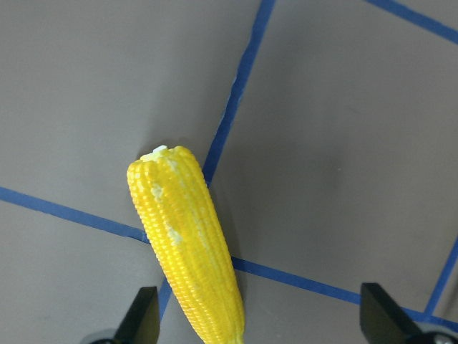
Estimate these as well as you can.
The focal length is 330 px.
Operator: Does the ray from the fingers go within 2 centimeters of the corn near (x=189, y=251)? Answer yes or no.
Robot: No
